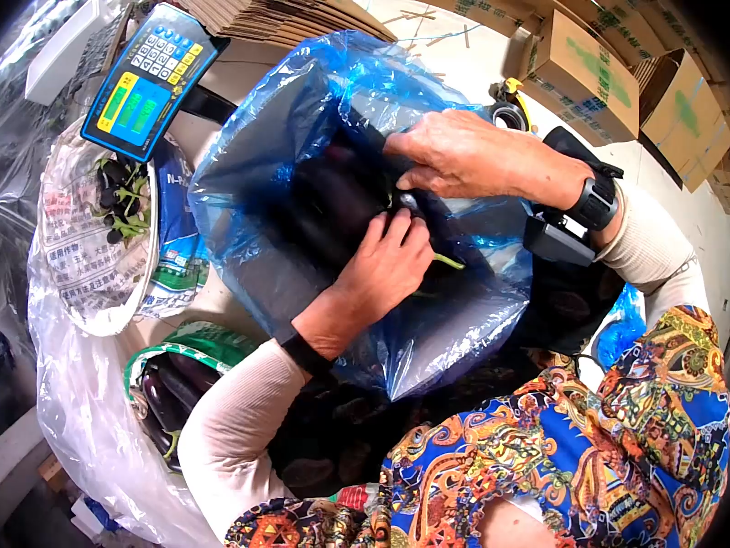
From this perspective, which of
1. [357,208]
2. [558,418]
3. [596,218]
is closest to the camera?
[596,218]

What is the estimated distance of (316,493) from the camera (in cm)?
25.9

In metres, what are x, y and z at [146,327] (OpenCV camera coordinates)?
(-0.748, 0.173, 0.736)

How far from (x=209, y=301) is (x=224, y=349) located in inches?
10.82

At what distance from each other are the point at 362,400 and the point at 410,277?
0.186 metres

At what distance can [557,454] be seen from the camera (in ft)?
0.496

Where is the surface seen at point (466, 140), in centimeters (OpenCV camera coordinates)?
(7.5, -9.9, 18.0)

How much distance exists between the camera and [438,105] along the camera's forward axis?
26.6cm

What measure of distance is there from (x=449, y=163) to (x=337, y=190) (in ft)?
0.669

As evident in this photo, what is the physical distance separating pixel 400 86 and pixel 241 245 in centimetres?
26.7

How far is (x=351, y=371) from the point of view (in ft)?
1.040

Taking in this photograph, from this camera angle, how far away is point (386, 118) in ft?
0.899

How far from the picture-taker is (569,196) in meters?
0.155

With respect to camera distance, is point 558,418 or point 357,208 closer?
point 558,418

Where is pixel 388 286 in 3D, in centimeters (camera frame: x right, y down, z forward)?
(2.4, 1.3, 29.2)

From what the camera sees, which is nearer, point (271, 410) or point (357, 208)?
point (271, 410)

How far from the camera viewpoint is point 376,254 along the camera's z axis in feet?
0.963

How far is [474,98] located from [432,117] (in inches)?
18.12

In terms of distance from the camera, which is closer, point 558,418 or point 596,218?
point 596,218

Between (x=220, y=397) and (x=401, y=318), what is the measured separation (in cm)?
23.2

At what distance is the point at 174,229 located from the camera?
17.85 inches

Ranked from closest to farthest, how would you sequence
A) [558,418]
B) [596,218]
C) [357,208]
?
[596,218], [558,418], [357,208]

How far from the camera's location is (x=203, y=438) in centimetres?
18.1
